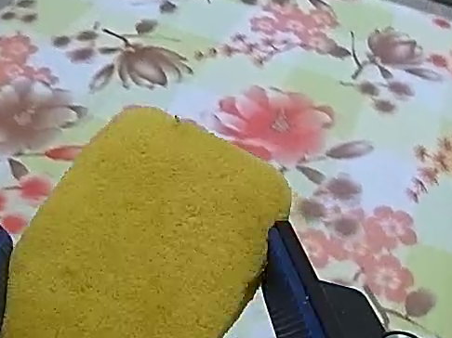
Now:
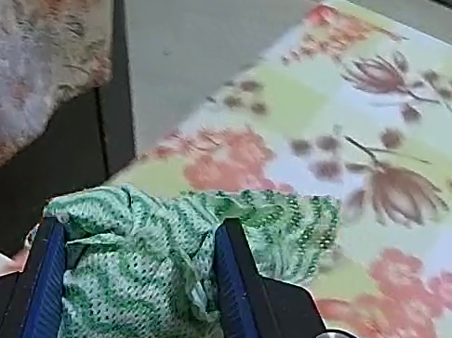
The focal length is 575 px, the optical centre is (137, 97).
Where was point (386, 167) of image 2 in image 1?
[136, 47]
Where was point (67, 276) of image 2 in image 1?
moved
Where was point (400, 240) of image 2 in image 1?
[142, 98]
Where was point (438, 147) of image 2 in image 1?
[190, 28]
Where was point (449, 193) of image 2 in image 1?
[196, 61]
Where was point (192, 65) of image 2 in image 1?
hidden
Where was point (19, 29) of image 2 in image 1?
out of view
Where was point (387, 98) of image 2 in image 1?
out of view
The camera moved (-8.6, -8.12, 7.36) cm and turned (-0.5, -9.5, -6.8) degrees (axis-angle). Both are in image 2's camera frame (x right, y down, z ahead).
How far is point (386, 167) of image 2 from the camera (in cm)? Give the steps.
In image 1: (136, 47)
Lens distortion: too large to triangulate
Depth by eye ≈ 34.4 cm
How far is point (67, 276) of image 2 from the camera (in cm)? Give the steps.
In image 1: it moved, so can't triangulate
Depth by eye ≈ 11.4 cm
